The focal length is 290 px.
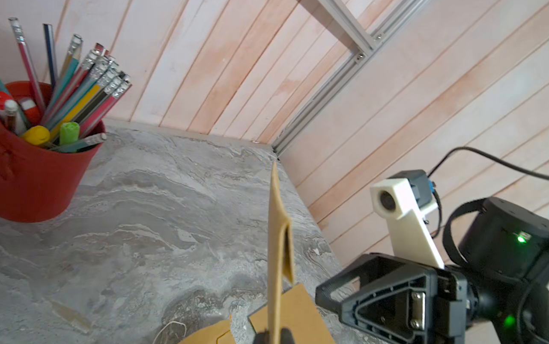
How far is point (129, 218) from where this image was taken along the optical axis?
413mm

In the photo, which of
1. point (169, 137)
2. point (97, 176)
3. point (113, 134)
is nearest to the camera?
point (97, 176)

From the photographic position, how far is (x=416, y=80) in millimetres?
731

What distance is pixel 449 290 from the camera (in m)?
0.239

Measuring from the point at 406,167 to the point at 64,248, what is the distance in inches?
28.53

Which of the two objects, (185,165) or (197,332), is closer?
(197,332)

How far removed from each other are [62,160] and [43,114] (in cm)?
7.4

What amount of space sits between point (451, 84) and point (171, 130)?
2.134 feet

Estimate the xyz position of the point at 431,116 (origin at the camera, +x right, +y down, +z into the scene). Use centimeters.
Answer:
(38.6, -12.8, 71.4)

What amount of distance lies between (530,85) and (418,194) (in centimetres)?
57.0

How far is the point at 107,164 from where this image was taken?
445 millimetres

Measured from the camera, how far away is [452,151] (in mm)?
683

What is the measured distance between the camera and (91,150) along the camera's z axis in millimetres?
298

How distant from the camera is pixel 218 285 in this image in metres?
0.447

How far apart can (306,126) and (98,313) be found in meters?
0.703

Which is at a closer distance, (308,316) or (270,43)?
(308,316)

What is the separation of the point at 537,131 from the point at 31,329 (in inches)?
34.57

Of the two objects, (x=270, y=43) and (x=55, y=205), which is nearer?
(x=55, y=205)

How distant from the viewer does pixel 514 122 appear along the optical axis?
62.5 cm

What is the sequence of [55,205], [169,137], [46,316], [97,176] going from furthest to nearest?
[169,137] > [97,176] > [55,205] > [46,316]

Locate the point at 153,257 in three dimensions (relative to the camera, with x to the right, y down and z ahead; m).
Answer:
(-0.170, 0.113, 0.401)

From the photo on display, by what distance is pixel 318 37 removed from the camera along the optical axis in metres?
0.681

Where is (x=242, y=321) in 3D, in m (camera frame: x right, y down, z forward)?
(-0.050, 0.214, 0.435)
